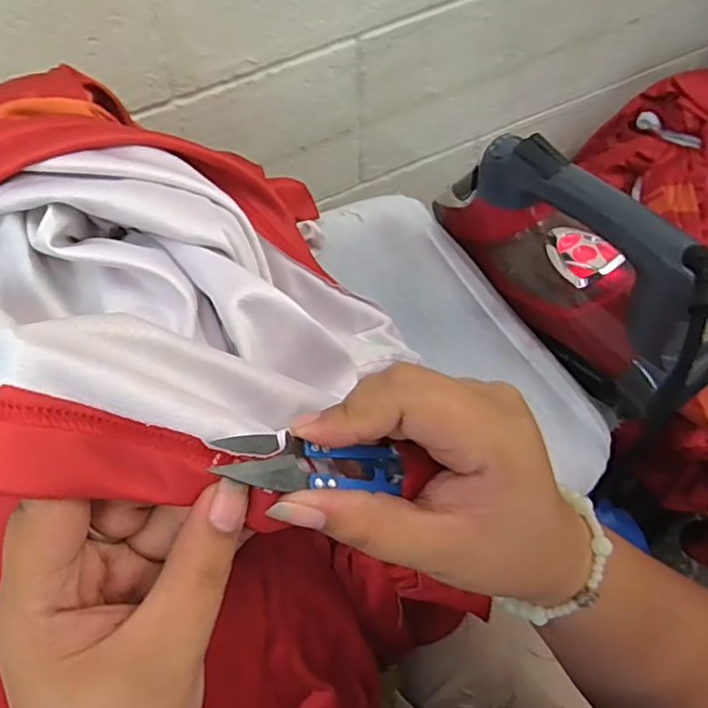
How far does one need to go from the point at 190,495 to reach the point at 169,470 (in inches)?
0.50

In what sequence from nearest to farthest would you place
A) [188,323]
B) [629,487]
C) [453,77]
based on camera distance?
[188,323] < [453,77] < [629,487]

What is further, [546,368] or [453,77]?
[453,77]

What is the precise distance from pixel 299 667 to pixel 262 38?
55.6 centimetres

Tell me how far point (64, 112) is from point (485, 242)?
362 mm

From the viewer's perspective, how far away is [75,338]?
0.159 metres

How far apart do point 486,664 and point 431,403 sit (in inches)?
17.22

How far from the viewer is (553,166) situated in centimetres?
44.9

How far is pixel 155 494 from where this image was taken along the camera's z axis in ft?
0.576

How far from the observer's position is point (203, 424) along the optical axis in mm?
176

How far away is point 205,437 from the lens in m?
0.175

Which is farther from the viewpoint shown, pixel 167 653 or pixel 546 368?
pixel 546 368

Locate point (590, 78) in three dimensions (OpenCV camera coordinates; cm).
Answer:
(33.4, -39.1, 86.3)

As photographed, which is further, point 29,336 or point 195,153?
point 195,153

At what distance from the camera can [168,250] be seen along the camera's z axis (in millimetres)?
260

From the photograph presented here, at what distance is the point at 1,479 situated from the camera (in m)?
0.143

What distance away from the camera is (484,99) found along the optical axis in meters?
0.792

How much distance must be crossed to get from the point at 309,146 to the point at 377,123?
0.098 metres

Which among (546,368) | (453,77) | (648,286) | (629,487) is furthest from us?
(629,487)

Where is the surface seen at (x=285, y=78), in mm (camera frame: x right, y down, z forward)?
(-76, -294, 620)

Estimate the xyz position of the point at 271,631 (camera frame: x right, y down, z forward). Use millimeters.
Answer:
(-43, 145, 290)

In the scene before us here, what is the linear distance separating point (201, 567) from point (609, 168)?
33.26 inches

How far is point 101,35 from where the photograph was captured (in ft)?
1.626
